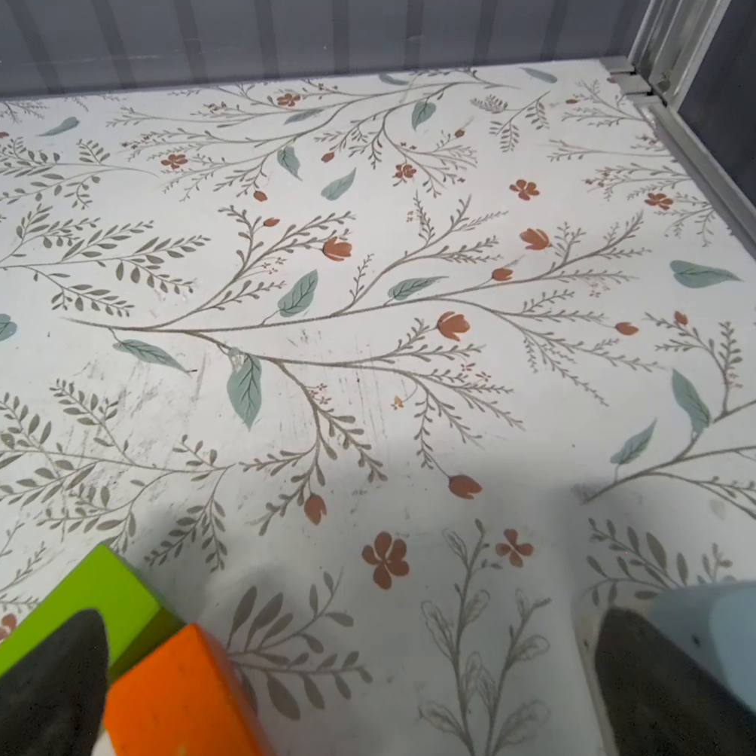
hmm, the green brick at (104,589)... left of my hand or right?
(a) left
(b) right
(a)
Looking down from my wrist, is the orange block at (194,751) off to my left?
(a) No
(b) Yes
(b)
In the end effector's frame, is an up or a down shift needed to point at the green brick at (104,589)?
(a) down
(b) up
(a)
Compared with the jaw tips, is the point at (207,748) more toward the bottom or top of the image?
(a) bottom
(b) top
(a)
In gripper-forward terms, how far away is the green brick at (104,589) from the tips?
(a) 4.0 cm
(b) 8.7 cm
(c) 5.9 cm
(a)
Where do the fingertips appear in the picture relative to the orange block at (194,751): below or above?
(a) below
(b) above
(b)
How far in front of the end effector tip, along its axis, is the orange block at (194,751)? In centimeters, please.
0.8 cm.
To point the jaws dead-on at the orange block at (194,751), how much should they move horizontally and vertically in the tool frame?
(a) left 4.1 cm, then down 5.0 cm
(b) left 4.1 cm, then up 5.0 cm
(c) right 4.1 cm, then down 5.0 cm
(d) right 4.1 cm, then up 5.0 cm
(a)
